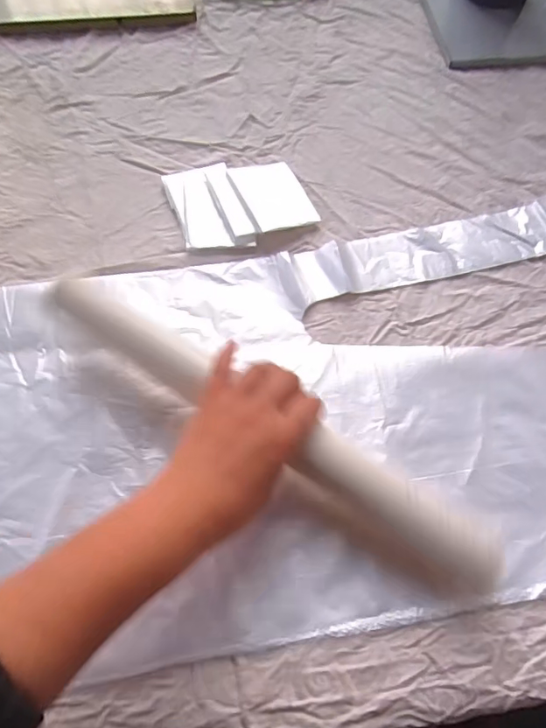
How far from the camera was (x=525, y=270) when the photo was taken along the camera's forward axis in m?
0.47

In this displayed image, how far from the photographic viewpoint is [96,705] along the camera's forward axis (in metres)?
0.31

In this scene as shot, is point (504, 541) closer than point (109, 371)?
Yes

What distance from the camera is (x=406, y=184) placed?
0.51 metres

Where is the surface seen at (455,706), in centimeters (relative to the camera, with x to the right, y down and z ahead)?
(11.7, 21.9, 32.2)

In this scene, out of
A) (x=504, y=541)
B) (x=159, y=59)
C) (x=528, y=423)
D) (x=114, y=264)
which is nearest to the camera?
(x=504, y=541)

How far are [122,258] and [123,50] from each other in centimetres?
29.8

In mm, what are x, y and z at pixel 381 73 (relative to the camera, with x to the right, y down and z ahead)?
(125, -335, 580)

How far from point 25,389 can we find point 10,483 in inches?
2.87

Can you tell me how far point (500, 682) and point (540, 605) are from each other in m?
0.06

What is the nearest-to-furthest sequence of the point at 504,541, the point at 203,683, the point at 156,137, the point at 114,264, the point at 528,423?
the point at 203,683, the point at 504,541, the point at 528,423, the point at 114,264, the point at 156,137

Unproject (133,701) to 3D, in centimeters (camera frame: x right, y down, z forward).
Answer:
(-8.7, 21.0, 31.4)

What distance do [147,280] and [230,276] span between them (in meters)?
0.07

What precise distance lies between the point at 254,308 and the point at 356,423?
13.2 cm

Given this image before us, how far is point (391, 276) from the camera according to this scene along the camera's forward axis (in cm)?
45.4

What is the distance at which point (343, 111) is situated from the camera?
0.55 metres

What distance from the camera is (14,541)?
1.134 ft

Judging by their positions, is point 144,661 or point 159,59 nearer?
point 144,661

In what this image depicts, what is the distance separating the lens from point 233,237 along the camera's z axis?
1.496 ft

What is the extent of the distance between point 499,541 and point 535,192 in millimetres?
349

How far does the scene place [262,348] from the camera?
42.0 centimetres

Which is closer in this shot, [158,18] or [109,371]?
[109,371]

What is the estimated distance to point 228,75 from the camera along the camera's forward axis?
565mm
